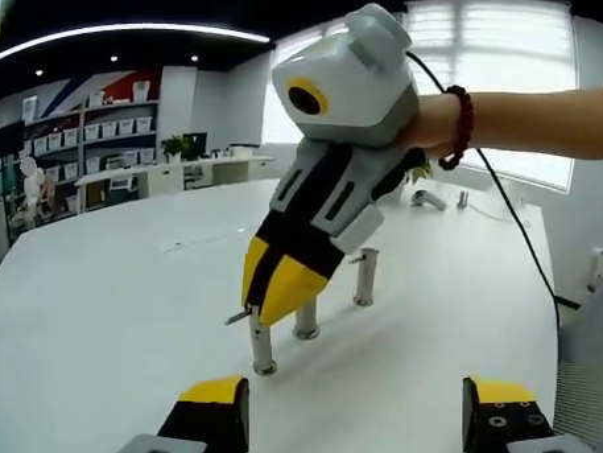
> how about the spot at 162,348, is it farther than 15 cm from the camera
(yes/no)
Yes
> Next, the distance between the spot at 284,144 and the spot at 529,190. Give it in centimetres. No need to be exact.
They're about 310 cm apart.
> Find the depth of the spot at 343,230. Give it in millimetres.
It's roughly 151 mm from the lens.
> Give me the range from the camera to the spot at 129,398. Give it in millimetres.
About 165 mm.
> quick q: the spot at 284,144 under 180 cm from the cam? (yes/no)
No
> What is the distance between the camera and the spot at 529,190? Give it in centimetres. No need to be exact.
The camera is 170 cm from the spot at 529,190.
